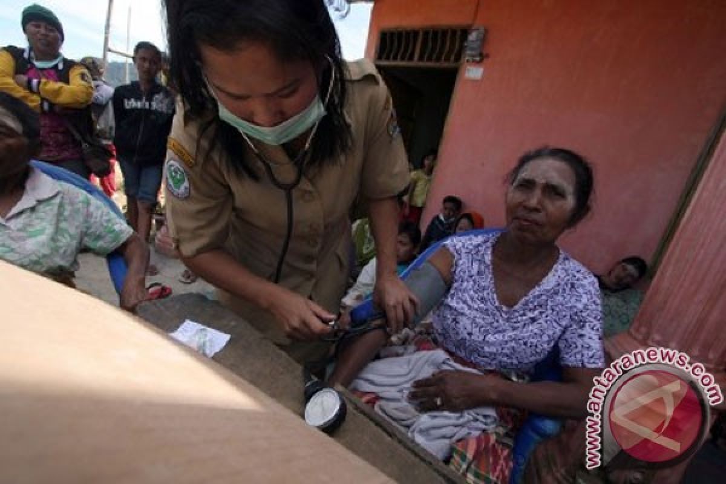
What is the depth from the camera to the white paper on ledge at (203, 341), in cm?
106.5
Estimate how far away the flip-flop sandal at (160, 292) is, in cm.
193.6
